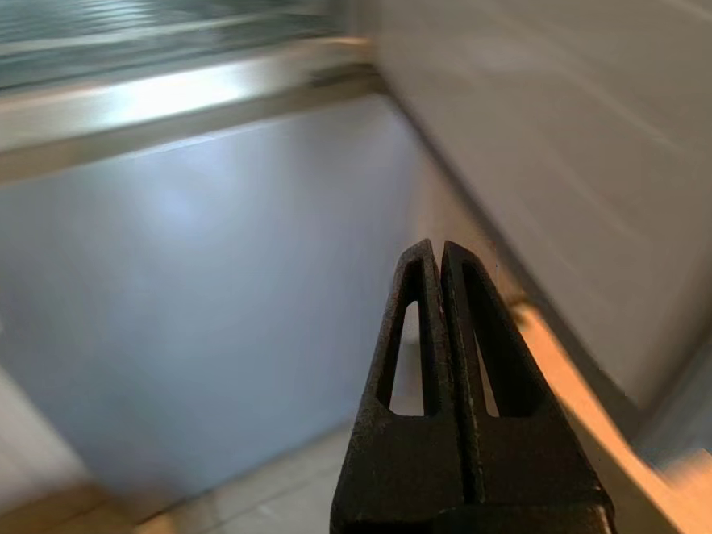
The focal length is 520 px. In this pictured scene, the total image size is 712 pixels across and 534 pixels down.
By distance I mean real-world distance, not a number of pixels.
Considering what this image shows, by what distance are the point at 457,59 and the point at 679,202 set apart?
0.264m

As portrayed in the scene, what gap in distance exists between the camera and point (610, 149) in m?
0.367

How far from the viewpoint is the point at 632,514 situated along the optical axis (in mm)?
1004

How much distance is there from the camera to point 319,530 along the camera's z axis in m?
1.015

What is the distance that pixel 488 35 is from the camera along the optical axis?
0.452 metres

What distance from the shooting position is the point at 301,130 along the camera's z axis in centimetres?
66.0

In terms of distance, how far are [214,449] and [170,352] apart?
0.295 metres

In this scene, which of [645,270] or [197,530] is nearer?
[645,270]

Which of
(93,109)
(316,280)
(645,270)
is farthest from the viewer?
(316,280)

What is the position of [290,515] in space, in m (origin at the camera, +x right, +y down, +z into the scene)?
(-0.131, 0.495, 1.053)

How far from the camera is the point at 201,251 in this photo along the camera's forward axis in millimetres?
704

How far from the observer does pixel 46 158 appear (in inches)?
22.69

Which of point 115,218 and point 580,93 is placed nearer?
point 580,93

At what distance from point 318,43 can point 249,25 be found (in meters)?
0.086

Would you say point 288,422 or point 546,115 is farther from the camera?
point 288,422

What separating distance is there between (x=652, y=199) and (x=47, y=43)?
24.12 inches

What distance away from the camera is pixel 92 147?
592 mm

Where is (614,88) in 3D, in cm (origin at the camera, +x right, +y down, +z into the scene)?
(17.6, -12.2, 34.7)

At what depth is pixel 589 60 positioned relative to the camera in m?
0.358

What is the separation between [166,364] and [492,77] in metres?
0.612

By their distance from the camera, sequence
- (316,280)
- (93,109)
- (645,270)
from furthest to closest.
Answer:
(316,280) > (93,109) > (645,270)

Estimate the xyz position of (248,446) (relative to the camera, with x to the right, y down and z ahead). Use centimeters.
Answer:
(-21.0, 34.9, 104.1)

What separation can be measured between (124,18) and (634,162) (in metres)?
0.554
